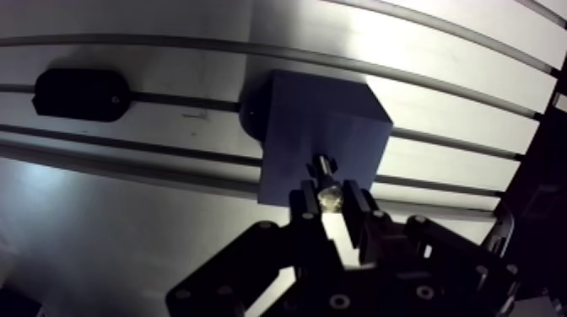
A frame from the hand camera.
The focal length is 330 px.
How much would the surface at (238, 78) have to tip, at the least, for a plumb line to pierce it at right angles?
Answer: 0°.
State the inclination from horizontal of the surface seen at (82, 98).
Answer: 12°.
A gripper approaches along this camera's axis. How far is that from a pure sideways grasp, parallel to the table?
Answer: 59°.
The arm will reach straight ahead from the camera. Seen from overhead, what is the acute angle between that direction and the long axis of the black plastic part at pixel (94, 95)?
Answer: 79°.
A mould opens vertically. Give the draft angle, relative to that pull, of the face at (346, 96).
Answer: 1°.
